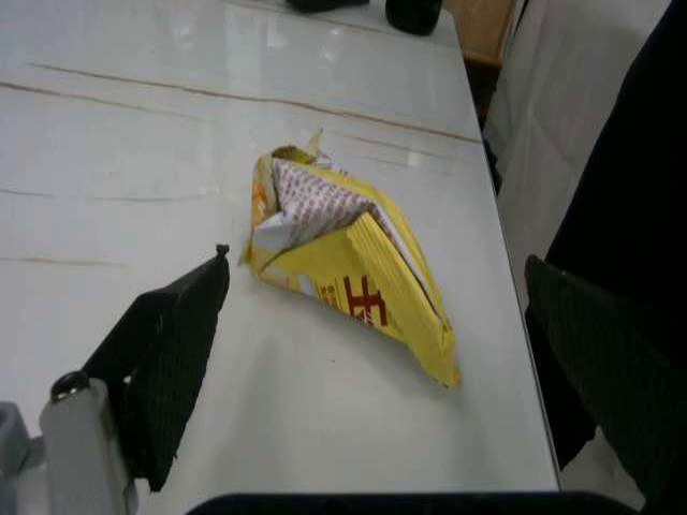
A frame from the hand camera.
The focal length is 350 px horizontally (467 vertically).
Input: Am I right that pixel (441, 485) is closer to the camera than pixel (368, 354), or not?
Output: Yep.
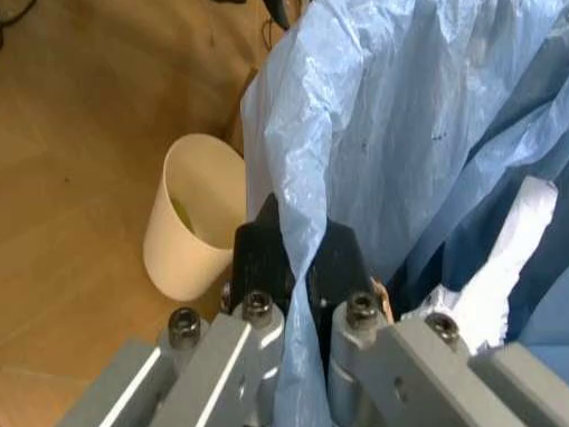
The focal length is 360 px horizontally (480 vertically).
Input: Am I right that pixel (239, 57) is closer to the camera than pixel (97, 290), or not?
Output: Nope.
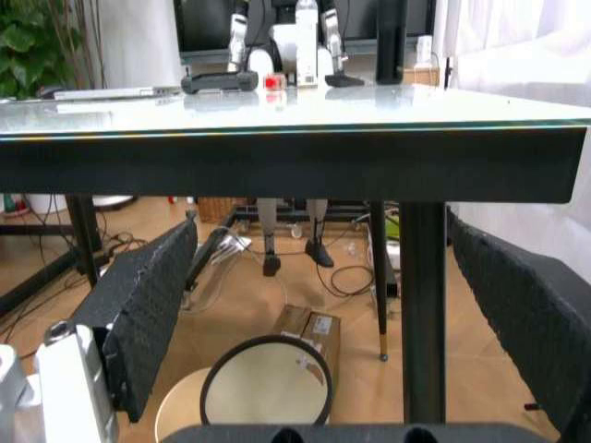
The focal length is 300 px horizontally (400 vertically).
Input: Am I right that pixel (253, 363) is closer to the camera than pixel (249, 251), or not?
Output: Yep.
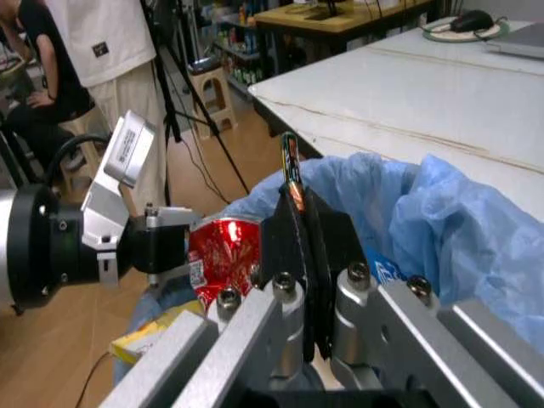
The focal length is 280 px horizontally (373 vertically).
Input: Am I right that pixel (348, 363) is closer to the camera than pixel (228, 135), or not?
Output: Yep.
